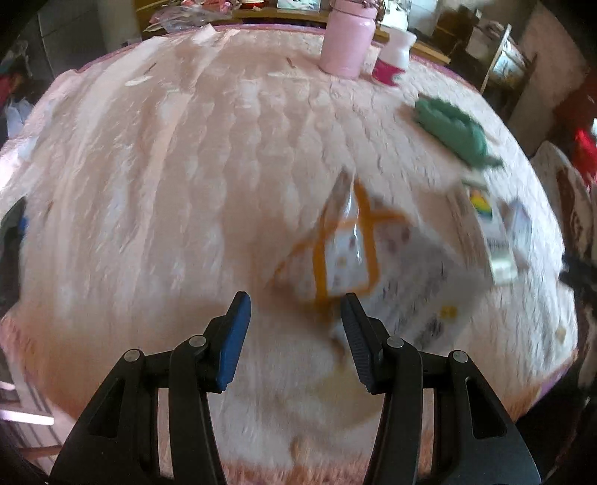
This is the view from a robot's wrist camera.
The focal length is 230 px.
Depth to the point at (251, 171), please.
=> Depth: 180 mm.
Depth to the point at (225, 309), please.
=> Depth: 133 mm.
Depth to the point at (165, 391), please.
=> Depth: 107 mm.
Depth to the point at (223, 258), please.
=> Depth: 147 mm.
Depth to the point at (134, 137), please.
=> Depth: 186 mm.
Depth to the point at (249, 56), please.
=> Depth: 289 mm.
